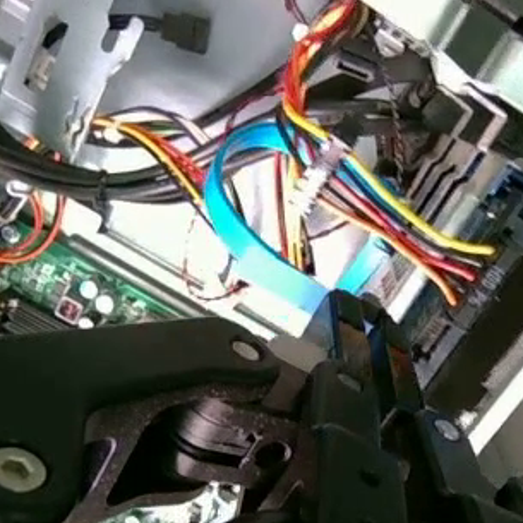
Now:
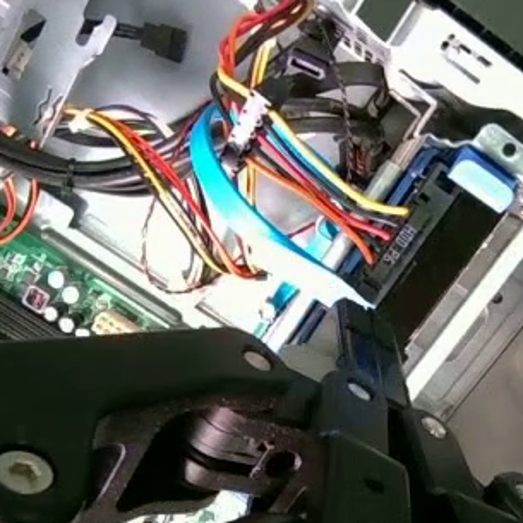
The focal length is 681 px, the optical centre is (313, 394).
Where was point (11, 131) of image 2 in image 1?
[35, 144]
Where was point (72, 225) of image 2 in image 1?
[101, 230]
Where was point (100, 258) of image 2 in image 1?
[133, 264]
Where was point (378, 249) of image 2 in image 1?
[461, 290]
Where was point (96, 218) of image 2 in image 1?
[124, 222]
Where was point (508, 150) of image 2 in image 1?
out of view
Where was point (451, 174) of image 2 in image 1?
out of view
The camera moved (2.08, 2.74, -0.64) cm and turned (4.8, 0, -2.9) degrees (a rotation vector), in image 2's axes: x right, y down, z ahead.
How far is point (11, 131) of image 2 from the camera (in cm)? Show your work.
In image 1: (35, 144)
Lens distortion: small
Without the rotation = (35, 144) rotated by (-4.8, 0, 2.9) degrees = (54, 194)
Shift in y = 194 - 131 = 63 px
Pixels from centre = 194 - 394 = -200 px
Depth = (focal length * move down - pixels from centre * move ahead) / shift = (681 * 2.74 - (-200) * (-0.64)) / 63 = (1865.94 - 128) / 63 = 1737.94 / 63 = 27.6 cm
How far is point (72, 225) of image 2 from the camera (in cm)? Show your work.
In image 1: (101, 230)
Lens distortion: small
Without the rotation = (101, 230) rotated by (-4.8, 0, 2.9) degrees = (112, 279)
Shift in y = 279 - 225 = 54 px
Pixels from centre = 279 - 394 = -115 px
Depth = (focal length * move down - pixels from centre * move ahead) / shift = (681 * 2.74 - (-115) * (-0.64)) / 54 = (1865.94 - 73.6) / 54 = 1792.34 / 54 = 33.2 cm
